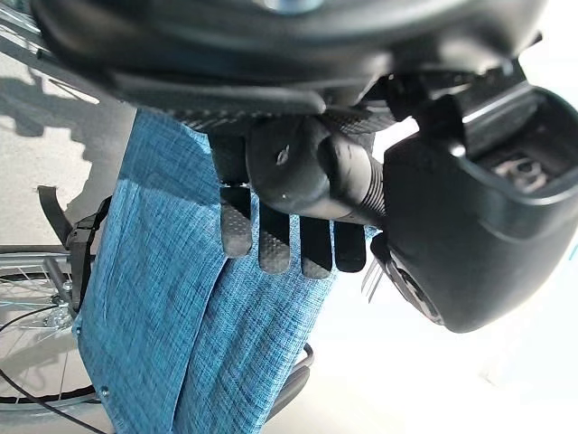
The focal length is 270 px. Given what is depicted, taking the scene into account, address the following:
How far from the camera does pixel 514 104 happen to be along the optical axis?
5.1 cm

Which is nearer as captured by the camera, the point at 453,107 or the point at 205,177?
the point at 453,107

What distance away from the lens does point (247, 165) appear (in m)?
0.089

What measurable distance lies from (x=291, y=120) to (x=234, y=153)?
0.055 m

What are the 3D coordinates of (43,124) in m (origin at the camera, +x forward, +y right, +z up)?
(0.593, -0.562, 0.220)

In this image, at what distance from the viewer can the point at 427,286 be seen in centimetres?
7.6

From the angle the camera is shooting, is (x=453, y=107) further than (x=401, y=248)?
No

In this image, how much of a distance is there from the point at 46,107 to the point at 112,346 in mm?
538

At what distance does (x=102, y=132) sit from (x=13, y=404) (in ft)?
1.901

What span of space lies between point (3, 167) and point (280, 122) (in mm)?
797

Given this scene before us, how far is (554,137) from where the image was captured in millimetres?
51

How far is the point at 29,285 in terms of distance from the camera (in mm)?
689

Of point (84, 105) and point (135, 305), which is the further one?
point (84, 105)

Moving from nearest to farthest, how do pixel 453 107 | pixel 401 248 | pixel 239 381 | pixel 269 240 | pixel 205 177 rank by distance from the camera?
pixel 453 107
pixel 401 248
pixel 269 240
pixel 239 381
pixel 205 177

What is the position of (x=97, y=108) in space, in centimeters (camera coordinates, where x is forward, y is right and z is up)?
(65.1, -48.5, 27.6)

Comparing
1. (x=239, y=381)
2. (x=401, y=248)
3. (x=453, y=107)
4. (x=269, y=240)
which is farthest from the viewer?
(x=239, y=381)

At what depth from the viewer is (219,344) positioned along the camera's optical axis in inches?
10.79

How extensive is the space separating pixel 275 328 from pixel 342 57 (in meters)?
0.216

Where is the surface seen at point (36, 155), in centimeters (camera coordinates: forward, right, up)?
(60.5, -58.9, 15.5)

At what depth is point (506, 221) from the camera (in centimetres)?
5.1

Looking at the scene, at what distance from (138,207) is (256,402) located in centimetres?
31.3

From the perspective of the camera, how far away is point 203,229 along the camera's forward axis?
31.0 cm

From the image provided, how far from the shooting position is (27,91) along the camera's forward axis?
0.548 metres
